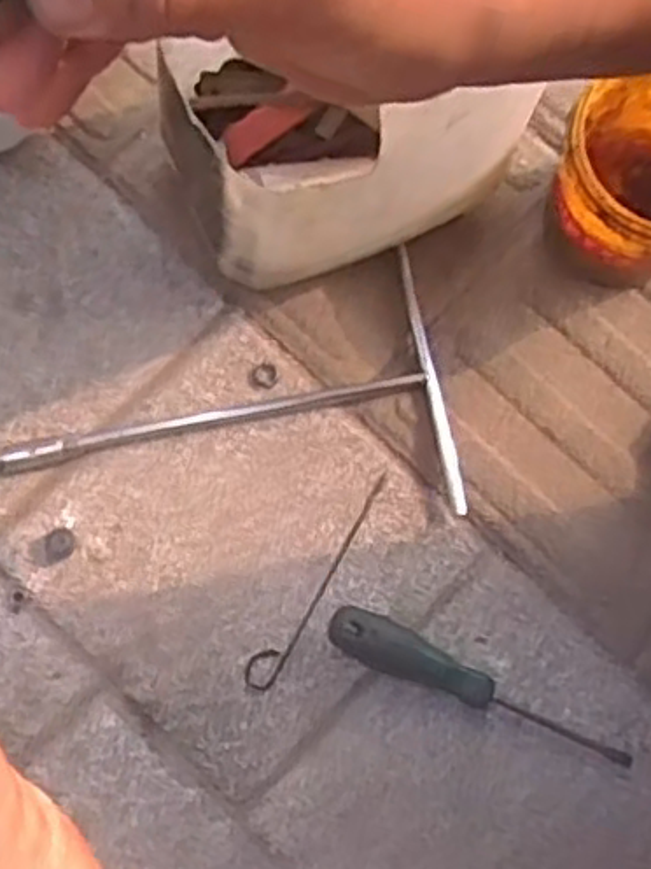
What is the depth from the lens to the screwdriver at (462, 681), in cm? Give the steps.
Opposite edges: (330, 617), (629, 768)
Actual size across the view ≈ 21.9 cm
Apparent size = sqrt((629 - 330)^2 + (768 - 617)^2) = 335 px
Focal length ≈ 1030 px
Distance = focal length * actual size / apparent size = 1030 * 21.9 / 335 = 67.3 cm
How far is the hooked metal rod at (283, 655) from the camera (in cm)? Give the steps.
Opposite edges: (382, 473), (251, 691)
Actual size across the view ≈ 17.4 cm
Apparent size = sqrt((382 - 251)^2 + (691 - 473)^2) = 254 px
Distance = focal length * actual size / apparent size = 1030 * 17.4 / 254 = 70.6 cm
